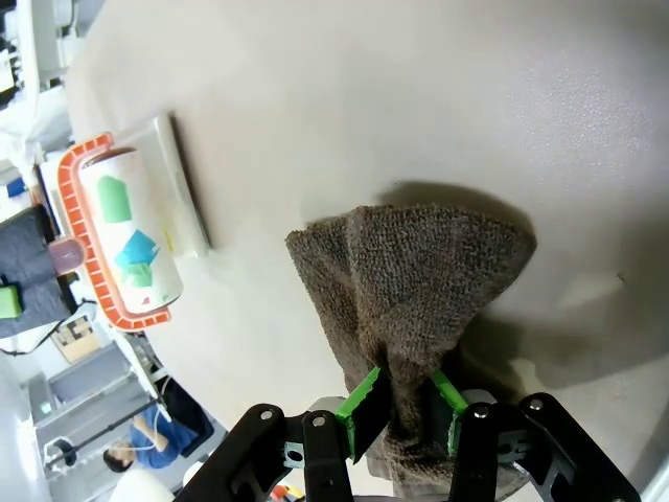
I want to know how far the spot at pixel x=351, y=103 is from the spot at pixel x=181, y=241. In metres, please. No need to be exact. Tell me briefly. I'd say 0.17 m.
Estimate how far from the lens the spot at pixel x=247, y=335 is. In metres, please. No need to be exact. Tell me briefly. Depth: 0.29 m.
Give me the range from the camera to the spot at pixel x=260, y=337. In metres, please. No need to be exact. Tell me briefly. The spot at pixel x=260, y=337 sits about 0.27 m away.
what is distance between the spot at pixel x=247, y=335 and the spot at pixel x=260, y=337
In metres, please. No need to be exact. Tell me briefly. Around 0.02 m, point to point.
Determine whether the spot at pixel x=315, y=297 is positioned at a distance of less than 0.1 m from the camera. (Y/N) N
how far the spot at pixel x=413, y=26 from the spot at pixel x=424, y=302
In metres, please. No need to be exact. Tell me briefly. ~0.09 m
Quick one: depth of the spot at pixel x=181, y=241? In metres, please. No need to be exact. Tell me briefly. Around 0.25 m.
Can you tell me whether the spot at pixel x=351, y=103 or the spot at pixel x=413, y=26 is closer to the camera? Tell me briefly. The nearer one is the spot at pixel x=413, y=26.
